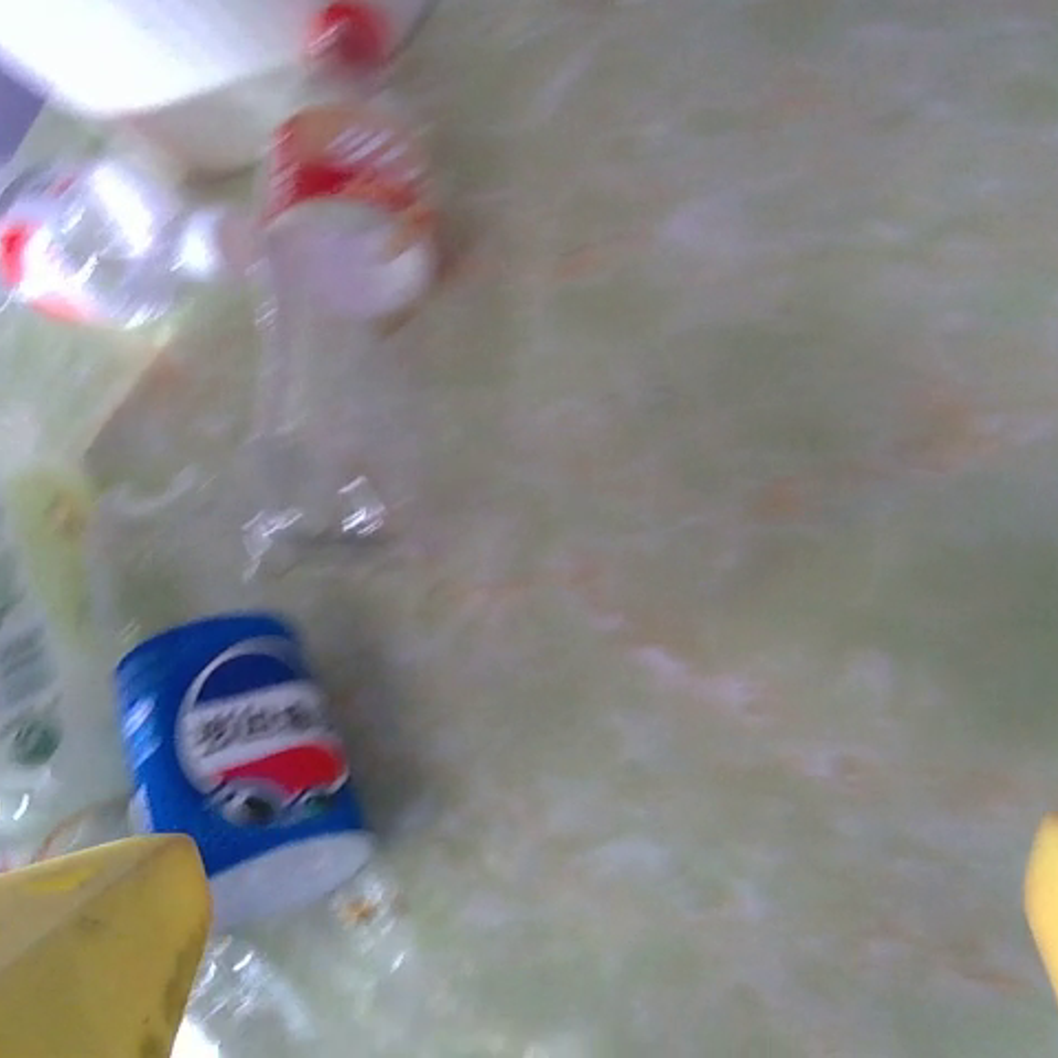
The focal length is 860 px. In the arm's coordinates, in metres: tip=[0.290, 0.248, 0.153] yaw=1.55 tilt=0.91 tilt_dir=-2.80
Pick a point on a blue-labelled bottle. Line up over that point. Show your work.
Blue-labelled bottle: at (241, 750)
Spot straight below the gripper: (853, 872)
Gap right in the image: about -0.153 m
Gap up in the image: about 0.036 m
Image right, in the arm's axes = (cos(yaw), sin(yaw)) = (cos(1.55), sin(1.55)) = (0.021, 1.000)
Image up, in the arm's axes = (-sin(yaw), cos(yaw)) = (-1.000, 0.021)
Move = gap right * image right + gap up * image up = -0.153 * (0.021, 1.000) + 0.036 * (-1.000, 0.021) = (-0.039, -0.152) m
Target = tip + move = (0.290, 0.248) + (-0.039, -0.152) = (0.251, 0.096) m
Length of the move = sqrt((-0.039)^2 + (-0.152)^2) = 0.157 m
Lined up before moving (within 0.02 m)? 0.157 >= 0.02, so no
